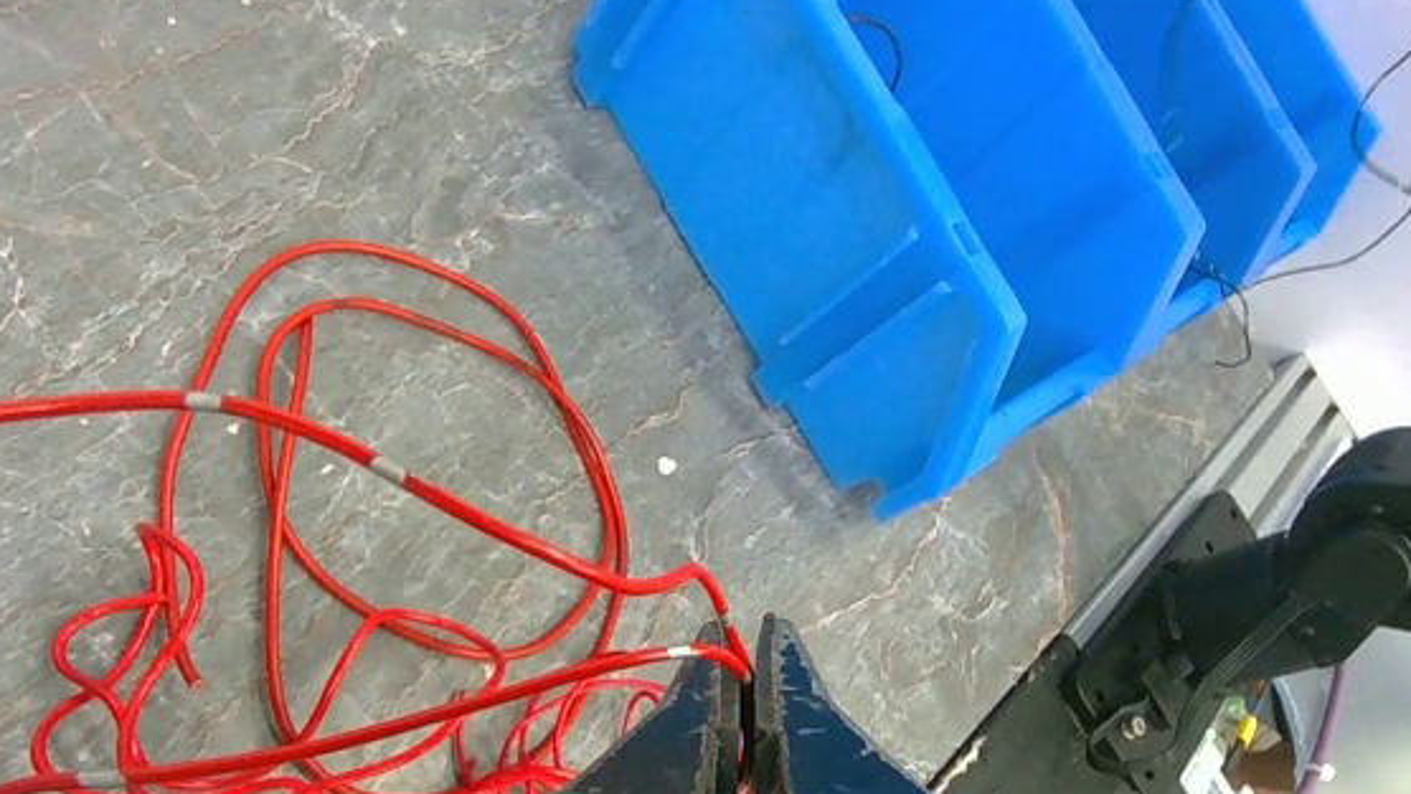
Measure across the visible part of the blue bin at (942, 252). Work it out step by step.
Real size ~ 18.0 cm
Opposite edges: (701, 259), (1087, 25)
Apparent size = sqrt((1087 - 701)**2 + (259 - 25)**2) = 451 px
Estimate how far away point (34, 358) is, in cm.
24.8
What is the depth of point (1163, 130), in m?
0.518
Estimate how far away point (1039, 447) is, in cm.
47.7
